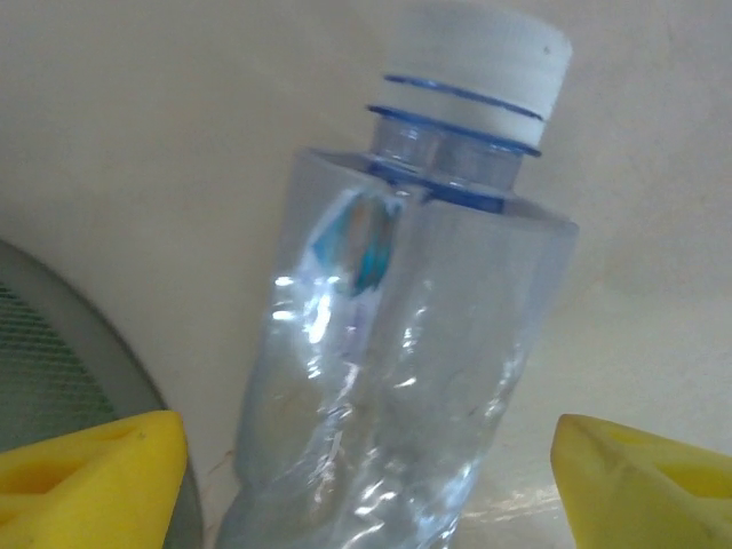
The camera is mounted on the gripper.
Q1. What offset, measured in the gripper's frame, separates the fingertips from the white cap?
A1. 16 millimetres right, 70 millimetres up, 9 millimetres forward.

